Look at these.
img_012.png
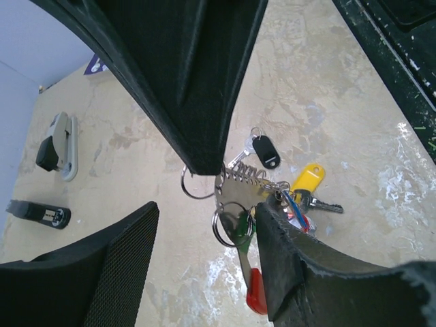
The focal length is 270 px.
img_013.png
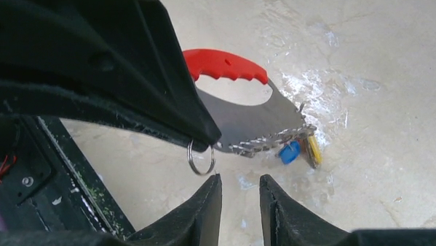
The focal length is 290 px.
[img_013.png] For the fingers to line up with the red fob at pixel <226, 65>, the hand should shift 6 mm to the left.
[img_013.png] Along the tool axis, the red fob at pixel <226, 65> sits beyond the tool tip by 83 mm.
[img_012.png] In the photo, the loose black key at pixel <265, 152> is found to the right of the gripper.
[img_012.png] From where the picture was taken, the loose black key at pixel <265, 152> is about 320 mm away.
